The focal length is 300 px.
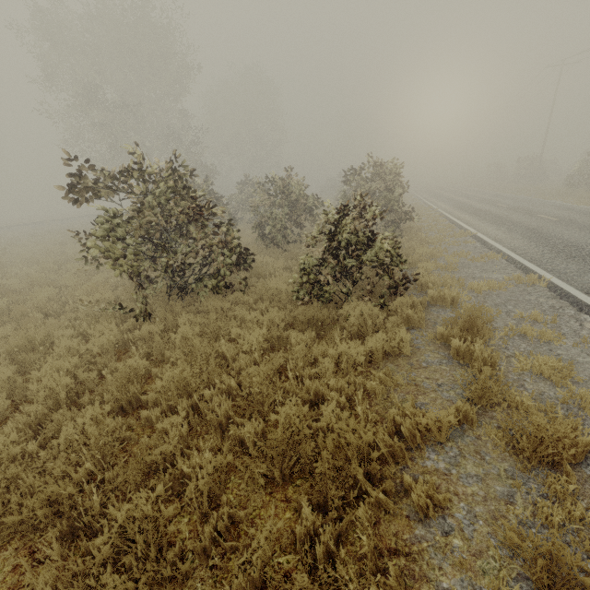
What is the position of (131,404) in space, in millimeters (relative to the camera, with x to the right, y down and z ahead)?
(-2470, 1649, 4453)

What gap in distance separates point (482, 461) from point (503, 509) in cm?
48

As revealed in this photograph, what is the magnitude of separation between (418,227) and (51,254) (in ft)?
61.4

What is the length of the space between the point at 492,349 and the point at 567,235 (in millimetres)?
9083

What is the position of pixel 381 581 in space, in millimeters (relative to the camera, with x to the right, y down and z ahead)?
(601, 1996, 2057)

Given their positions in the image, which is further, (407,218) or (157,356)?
(407,218)

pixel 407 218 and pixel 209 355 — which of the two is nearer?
pixel 209 355

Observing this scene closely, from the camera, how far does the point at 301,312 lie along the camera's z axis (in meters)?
6.20

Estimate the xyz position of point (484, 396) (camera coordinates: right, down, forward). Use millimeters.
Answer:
(2374, 1277, 3697)

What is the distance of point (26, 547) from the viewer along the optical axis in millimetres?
2824

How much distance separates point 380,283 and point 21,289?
1255cm

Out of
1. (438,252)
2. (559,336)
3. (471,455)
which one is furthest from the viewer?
(438,252)

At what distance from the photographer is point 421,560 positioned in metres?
2.39

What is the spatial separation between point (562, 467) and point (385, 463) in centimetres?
169

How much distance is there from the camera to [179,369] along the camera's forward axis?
14.2 feet

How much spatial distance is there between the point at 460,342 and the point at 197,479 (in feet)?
13.5

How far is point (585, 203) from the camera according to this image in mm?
18125

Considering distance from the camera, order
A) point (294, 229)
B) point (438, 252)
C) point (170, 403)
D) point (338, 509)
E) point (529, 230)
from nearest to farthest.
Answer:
point (338, 509) → point (170, 403) → point (438, 252) → point (529, 230) → point (294, 229)

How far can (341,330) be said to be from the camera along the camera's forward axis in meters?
5.84

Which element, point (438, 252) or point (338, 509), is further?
point (438, 252)

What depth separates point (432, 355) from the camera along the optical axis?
193 inches

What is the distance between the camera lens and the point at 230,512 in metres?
2.82
